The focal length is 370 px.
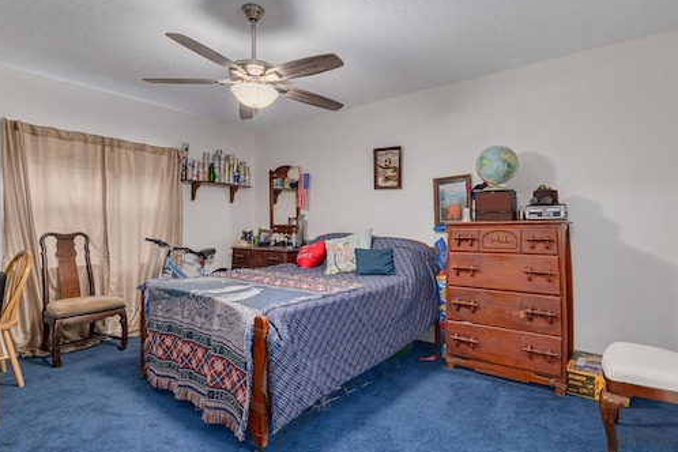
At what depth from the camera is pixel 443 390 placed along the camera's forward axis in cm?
261

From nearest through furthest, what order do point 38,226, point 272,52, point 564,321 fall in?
1. point 564,321
2. point 272,52
3. point 38,226

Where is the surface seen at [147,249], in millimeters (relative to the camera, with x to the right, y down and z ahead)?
(-2112, 267, 4221)

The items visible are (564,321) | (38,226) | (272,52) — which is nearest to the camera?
(564,321)

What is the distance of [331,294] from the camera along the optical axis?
7.63 feet

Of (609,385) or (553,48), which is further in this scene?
(553,48)

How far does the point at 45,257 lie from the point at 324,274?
2.56 m

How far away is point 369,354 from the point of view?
97.5 inches

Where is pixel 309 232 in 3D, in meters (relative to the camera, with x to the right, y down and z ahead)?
(-0.36, 0.08, 4.74)

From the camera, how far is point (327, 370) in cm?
213

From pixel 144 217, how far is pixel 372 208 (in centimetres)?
252

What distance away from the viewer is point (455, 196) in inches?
140

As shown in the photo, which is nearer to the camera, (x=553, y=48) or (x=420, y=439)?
(x=420, y=439)

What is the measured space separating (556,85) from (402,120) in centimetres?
145

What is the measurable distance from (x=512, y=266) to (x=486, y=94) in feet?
5.40

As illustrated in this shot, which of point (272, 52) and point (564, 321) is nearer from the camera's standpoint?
point (564, 321)

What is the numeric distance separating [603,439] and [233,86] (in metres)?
2.90

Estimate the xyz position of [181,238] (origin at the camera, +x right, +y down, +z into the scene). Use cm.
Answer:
(-186, 16, 450)

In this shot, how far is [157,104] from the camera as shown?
4.31 metres

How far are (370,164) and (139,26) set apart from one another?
95.4 inches

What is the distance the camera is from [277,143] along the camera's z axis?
5099 millimetres

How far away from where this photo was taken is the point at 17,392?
8.66ft

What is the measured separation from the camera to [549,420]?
217 cm
